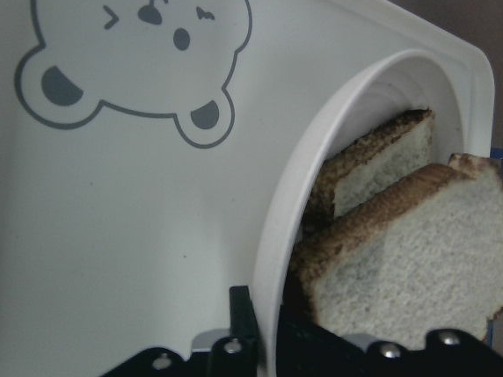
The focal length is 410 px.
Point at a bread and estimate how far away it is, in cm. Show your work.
Position in the image: (394, 150)
Edge pixels: (352, 144), (380, 190)
Size in the image = √((380 − 352)² + (190 − 144)²) = 54 px
Real size ≈ 2.7 cm
Depth = focal length × real size ÷ size in the image = 410 × 2.7 ÷ 54 = 20.5 cm
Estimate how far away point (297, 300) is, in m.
0.16
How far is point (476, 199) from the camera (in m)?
0.21
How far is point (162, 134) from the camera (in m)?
0.19
